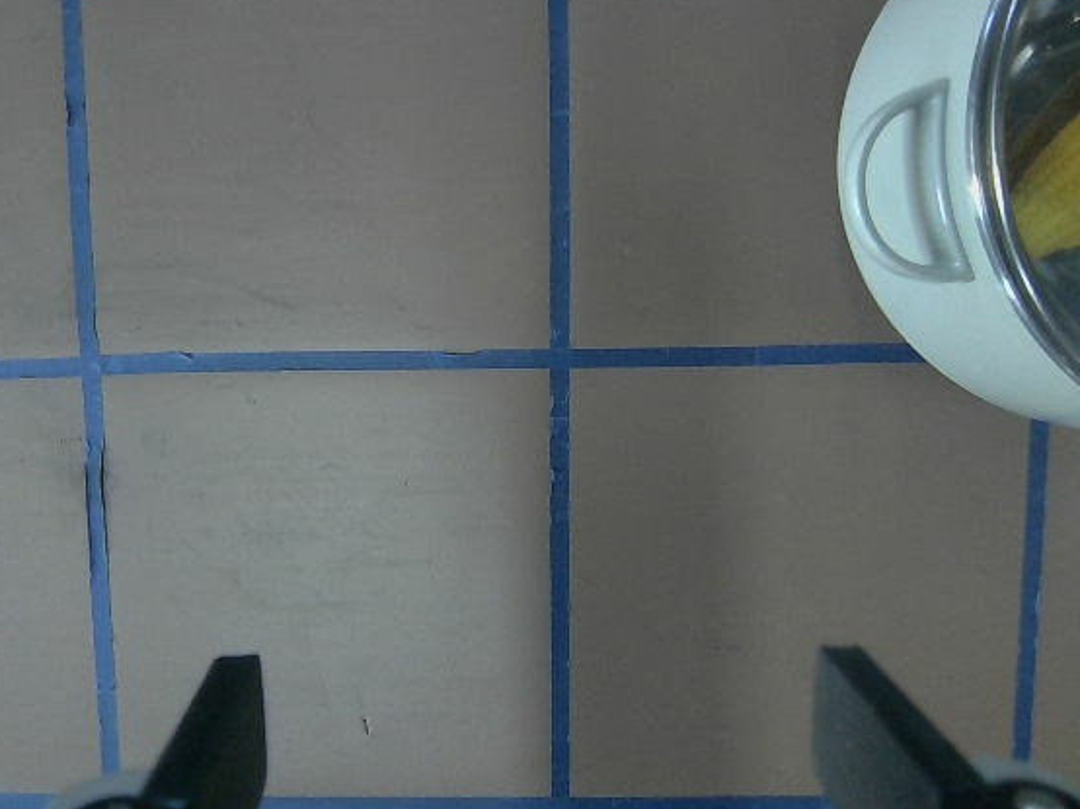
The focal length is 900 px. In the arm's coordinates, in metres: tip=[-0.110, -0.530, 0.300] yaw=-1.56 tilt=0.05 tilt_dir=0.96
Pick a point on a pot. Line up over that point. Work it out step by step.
Pot: pixel (944, 209)
Where the gripper would land: (508, 416)
Error right in the picture ≈ 0.154 m
Error up in the picture ≈ 0.093 m
Picture right, in the arm's axes = (cos(yaw), sin(yaw)) = (cos(-1.56), sin(-1.56)) = (0.011, -1.000)
Picture up, in the arm's axes = (-sin(yaw), cos(yaw)) = (1.000, 0.011)
Move = error right × picture right + error up × picture up = 0.154 × (0.011, -1.000) + 0.093 × (1.000, 0.011) = (0.095, -0.153) m
Target = tip + move = (-0.110, -0.530) + (0.095, -0.153) = (-0.015, -0.683) m
Length of the move = √(0.095² + (-0.153)²) = 0.180 m
Lined up before the move (within 0.02 m)? 0.180 ≥ 0.02, so no
